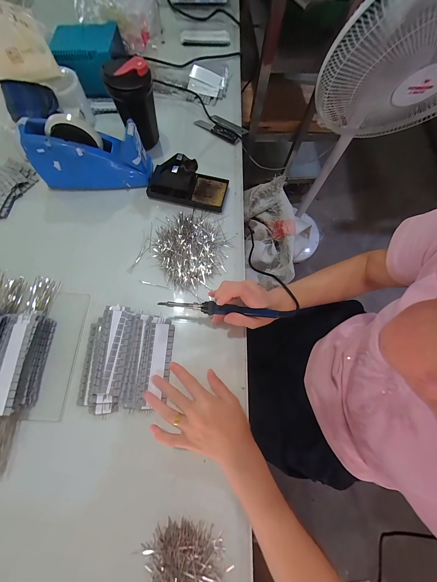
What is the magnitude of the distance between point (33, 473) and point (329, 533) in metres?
1.184

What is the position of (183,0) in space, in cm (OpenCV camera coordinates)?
(-9.9, -83.2, 65.2)

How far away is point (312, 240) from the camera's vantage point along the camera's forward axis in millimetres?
1465

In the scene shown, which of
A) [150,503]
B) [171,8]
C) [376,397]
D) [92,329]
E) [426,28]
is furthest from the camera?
[171,8]

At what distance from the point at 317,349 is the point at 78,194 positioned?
1.909ft

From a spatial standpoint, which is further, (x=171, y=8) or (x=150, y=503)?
(x=171, y=8)

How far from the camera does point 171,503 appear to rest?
1.049 ft

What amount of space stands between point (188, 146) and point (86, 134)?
0.223 meters

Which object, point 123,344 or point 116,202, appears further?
point 116,202

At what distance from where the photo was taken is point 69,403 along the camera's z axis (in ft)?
1.179

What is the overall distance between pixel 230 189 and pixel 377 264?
0.319m

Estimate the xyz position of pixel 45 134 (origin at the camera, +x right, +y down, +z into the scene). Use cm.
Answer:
(-30.1, -27.4, 39.8)

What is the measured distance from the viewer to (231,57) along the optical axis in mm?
611

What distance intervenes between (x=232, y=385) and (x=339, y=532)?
3.578ft

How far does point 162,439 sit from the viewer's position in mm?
306

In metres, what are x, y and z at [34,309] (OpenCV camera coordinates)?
(-0.297, 0.029, 0.369)

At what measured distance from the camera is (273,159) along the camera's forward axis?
1.264 metres

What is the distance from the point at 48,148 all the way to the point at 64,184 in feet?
0.234

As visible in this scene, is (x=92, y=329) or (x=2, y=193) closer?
(x=92, y=329)

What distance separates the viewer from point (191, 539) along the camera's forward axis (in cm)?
30.6

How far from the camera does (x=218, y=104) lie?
58.0 centimetres

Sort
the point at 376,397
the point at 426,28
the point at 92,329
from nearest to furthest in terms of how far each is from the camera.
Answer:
the point at 376,397, the point at 92,329, the point at 426,28

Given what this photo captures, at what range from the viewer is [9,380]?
326 mm
